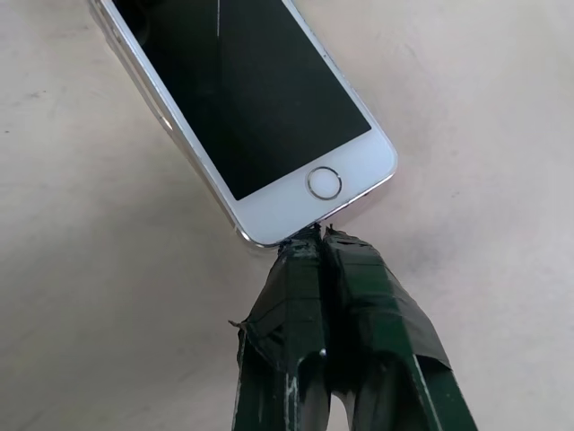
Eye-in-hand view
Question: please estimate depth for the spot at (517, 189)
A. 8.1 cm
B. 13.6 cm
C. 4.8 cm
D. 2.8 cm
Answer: B

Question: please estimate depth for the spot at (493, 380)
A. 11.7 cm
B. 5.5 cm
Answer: A

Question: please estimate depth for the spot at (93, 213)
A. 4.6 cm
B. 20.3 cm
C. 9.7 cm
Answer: C

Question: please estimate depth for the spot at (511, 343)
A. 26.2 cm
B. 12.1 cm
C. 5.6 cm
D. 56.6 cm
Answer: B

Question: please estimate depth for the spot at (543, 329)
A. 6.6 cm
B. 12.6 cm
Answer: B

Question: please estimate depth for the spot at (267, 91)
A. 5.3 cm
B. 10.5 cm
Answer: B

